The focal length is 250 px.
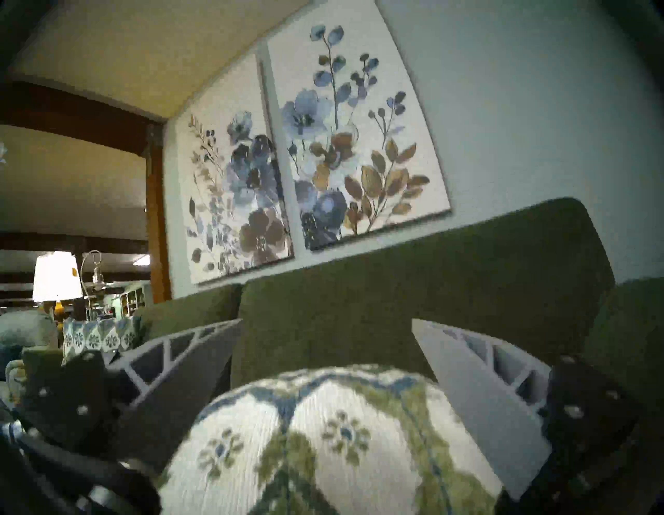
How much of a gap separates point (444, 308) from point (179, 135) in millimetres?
1980

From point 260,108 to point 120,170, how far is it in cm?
207.5

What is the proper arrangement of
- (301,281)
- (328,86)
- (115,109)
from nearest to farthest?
(301,281), (328,86), (115,109)

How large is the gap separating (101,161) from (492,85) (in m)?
3.094

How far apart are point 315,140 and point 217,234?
0.767 meters

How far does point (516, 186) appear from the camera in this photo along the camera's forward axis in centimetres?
75.9

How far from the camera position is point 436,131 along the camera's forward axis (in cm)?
88.0

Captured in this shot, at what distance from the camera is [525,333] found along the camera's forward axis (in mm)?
411

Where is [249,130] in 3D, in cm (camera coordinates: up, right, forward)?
(67.1, -42.4, 130.5)

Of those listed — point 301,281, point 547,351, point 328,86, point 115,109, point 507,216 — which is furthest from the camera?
point 115,109

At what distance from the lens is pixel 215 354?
9.1 cm

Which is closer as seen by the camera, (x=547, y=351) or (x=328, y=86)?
(x=547, y=351)

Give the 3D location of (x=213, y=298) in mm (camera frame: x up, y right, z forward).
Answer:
(-162, -430, 927)

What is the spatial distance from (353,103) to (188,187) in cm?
117.2

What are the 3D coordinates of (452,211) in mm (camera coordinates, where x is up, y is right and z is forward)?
(154, 438, 861)

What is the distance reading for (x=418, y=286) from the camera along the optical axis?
0.544 meters

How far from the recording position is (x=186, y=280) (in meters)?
1.632

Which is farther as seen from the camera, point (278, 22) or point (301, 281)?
point (278, 22)

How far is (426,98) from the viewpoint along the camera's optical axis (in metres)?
0.894

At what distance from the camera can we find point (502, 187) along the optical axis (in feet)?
2.559

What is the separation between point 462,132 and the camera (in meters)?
0.838

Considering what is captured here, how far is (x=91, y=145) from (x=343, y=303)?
8.747 feet

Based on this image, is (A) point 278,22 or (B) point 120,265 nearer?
(A) point 278,22
